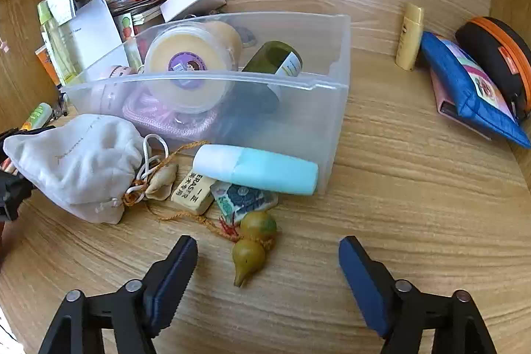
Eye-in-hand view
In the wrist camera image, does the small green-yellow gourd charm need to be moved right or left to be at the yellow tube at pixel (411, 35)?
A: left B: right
B: right

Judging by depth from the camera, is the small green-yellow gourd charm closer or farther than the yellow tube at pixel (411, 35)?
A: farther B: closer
B: closer

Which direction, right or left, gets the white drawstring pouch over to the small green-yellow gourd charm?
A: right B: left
A: right

